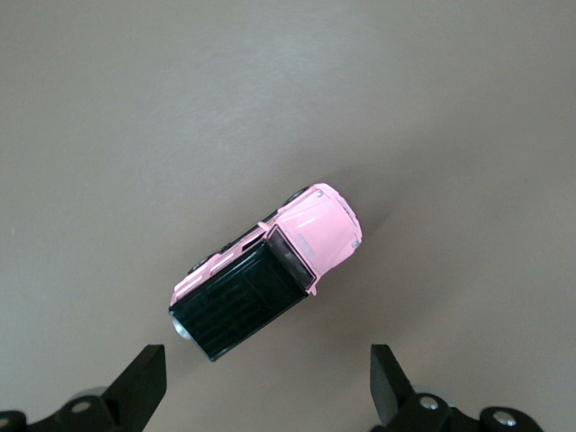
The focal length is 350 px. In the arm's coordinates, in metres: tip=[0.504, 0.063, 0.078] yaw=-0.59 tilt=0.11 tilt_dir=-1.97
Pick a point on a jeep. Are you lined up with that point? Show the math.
Jeep: pixel (270, 280)
Going straight down, the gripper lands at: (271, 312)
Offset right in the picture ≈ 0.000 m
Offset up in the picture ≈ 0.019 m
Picture right, in the arm's axes = (cos(yaw), sin(yaw)) = (cos(-0.59), sin(-0.59)) = (0.831, -0.556)
Picture up, in the arm's axes = (-sin(yaw), cos(yaw)) = (0.556, 0.831)
Move = offset right × picture right + offset up × picture up = 0.000 × (0.831, -0.556) + 0.019 × (0.556, 0.831) = (0.011, 0.016) m
New position = tip + move = (0.504, 0.063) + (0.011, 0.016) = (0.515, 0.079) m
Length of the move = √(0.011² + 0.016²) = 0.019 m
Lined up (within 0.02 m)? 0.019 < 0.02, so yes
